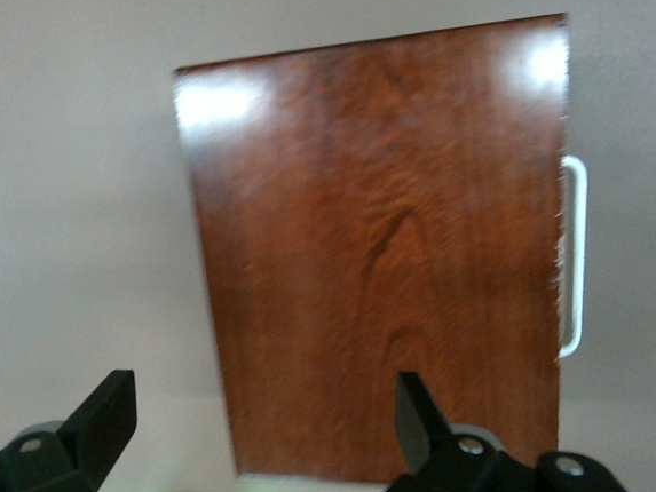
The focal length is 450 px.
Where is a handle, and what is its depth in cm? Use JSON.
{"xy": [576, 227], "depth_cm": 48.7}
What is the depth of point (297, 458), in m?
0.37
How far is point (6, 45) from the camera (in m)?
0.57
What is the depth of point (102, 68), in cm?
55.1
